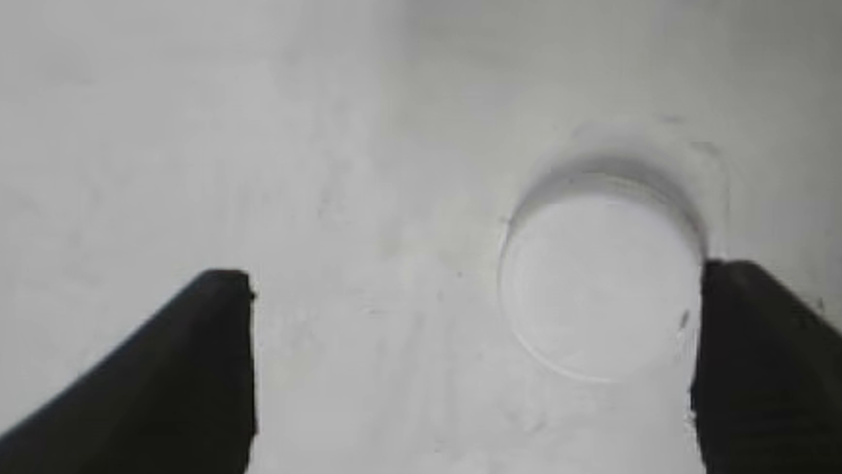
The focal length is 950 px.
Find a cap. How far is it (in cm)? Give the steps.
Position in the image: (602, 278)
Opposite edges: (591, 382), (610, 154)
Size in the image = √((610 − 591)² + (382 − 154)²) = 229 px
Actual size ≈ 4.8 cm
Distance = focal length × actual size ÷ size in the image = 950 × 4.8 ÷ 229 = 19.9 cm
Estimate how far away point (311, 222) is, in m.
0.198
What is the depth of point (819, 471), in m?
0.084
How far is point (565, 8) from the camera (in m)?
0.178
